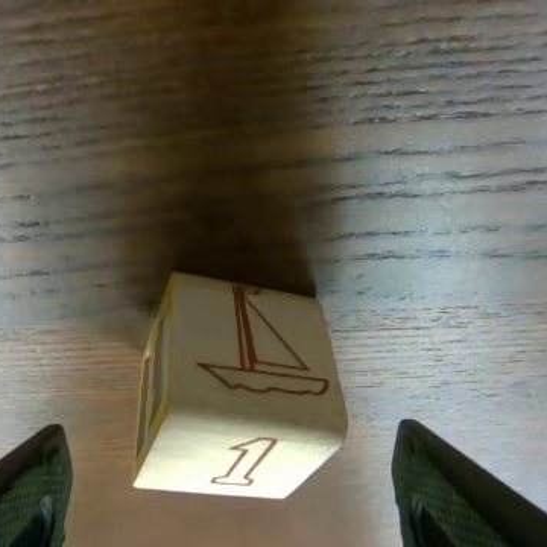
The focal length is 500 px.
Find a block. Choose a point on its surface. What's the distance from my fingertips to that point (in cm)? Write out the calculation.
Where the fingertips would meet: at (231, 449), depth ≈ 9.5 cm
Block: at (242, 420), depth ≈ 7.3 cm
Forward = object depth - fingertip depth = 7.3 - 9.5 = -2.2 cm
Right of the fingertips ≈ 0.2 cm
Down from the fingertips ≈ -1.2 cm
Total distance = √(forward² + right² + down²) = √((-2.2)² + 0.2² + (-1.2)²) = 2.5 cm
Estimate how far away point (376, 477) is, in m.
0.168
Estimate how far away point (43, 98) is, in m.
0.067
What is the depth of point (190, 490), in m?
0.088
